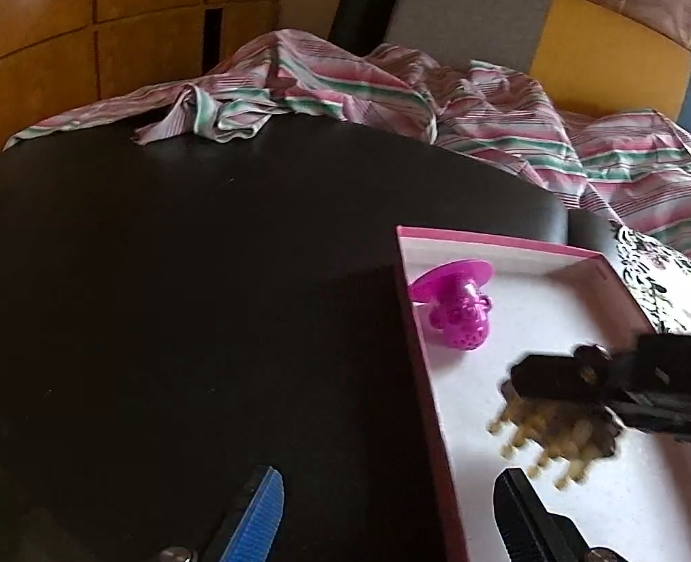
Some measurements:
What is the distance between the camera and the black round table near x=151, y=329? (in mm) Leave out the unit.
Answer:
258
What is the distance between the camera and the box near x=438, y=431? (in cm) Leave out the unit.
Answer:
18.0
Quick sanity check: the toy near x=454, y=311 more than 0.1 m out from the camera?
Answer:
yep
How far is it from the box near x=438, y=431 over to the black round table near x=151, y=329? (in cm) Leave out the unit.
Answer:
19.3
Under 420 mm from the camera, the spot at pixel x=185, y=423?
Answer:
yep
